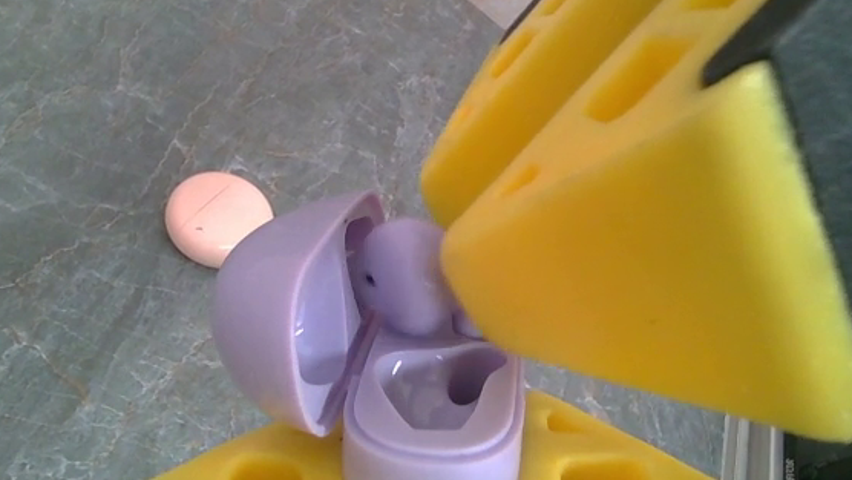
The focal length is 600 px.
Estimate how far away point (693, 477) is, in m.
0.07
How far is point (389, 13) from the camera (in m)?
0.50
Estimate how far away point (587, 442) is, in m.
0.07
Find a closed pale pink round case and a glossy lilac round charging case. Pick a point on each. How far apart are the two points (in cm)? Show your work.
Closed pale pink round case: pixel (219, 215), depth ≈ 27.7 cm
Glossy lilac round charging case: pixel (431, 453), depth ≈ 5.9 cm
Gap in the image plane ≈ 9.8 cm
Depth gap = 27.7 - 5.9 = 21.8 cm
Straight-line distance = √(gap in the image plane² + depth gap²) = √(9.8² + 21.8²) = 23.9 cm
